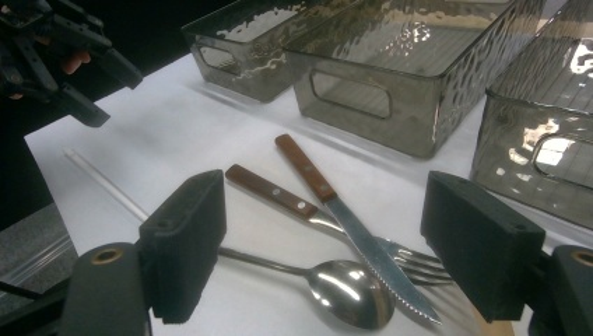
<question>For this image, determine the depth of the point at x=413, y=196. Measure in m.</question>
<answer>0.228 metres</answer>
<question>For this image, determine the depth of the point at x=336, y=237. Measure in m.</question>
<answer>0.217 metres</answer>
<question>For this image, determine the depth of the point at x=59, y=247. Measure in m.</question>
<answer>1.242 metres</answer>
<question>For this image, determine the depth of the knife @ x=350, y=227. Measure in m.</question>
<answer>0.212 metres</answer>
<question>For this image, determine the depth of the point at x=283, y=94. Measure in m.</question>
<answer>0.378 metres</answer>
